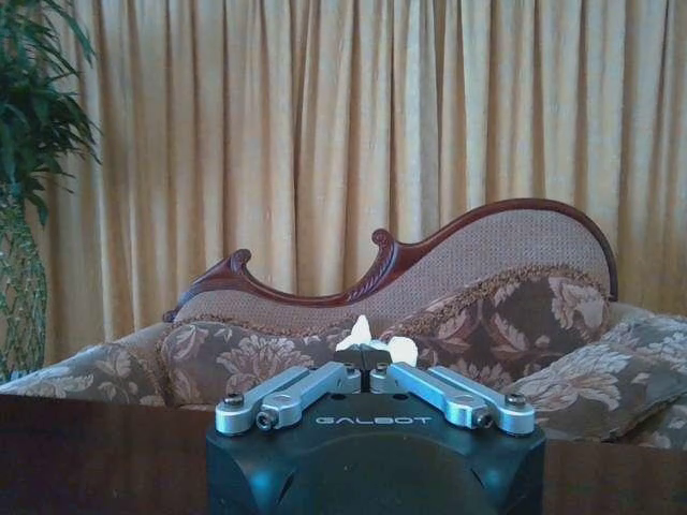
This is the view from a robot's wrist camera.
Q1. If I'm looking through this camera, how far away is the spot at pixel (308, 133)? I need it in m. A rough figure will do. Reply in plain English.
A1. Along the camera's viewing axis, the spot at pixel (308, 133) is 2.1m out.

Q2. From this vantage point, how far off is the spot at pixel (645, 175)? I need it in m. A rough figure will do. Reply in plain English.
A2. The distance between the camera and the spot at pixel (645, 175) comes out to 1.9m.

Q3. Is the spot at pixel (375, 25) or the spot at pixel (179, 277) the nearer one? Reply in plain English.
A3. The nearer to the camera, of the spot at pixel (375, 25) and the spot at pixel (179, 277), is the spot at pixel (375, 25).

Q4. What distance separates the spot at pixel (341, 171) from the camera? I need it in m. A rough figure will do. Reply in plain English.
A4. In camera coordinates, the spot at pixel (341, 171) has a depth of 2.1m.

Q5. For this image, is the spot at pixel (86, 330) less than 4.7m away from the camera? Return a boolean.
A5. True

